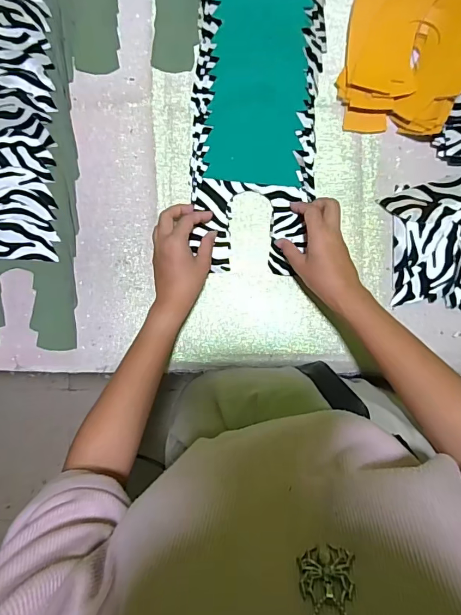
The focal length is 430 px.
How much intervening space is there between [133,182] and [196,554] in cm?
44.3

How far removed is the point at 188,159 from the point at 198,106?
0.216 feet

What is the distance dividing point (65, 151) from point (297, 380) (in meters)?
0.401

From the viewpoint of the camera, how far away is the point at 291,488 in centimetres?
26.2

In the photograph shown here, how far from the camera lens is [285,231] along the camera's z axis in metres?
0.531

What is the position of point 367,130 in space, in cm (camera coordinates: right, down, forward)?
(17.1, -22.2, 53.2)

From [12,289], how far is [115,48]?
13.14 inches

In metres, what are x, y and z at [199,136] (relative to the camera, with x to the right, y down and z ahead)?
(-0.039, -0.214, 0.529)

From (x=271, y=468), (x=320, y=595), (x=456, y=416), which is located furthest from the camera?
(x=456, y=416)

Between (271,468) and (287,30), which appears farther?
(287,30)

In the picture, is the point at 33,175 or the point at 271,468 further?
the point at 33,175

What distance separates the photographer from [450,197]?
0.521 metres

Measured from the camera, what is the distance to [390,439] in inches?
13.41

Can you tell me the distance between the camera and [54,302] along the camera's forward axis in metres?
0.543

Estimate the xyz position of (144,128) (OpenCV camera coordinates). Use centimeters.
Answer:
(-11.0, -22.8, 53.8)

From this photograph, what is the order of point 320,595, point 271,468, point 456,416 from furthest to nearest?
point 456,416 > point 271,468 > point 320,595

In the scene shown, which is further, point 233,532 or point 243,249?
point 243,249

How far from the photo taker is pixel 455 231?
0.515 m

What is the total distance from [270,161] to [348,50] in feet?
0.532

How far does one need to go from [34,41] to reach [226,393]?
19.33 inches

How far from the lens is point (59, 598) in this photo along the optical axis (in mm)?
213

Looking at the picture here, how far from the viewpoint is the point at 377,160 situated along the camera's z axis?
536 mm

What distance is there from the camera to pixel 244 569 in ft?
0.739
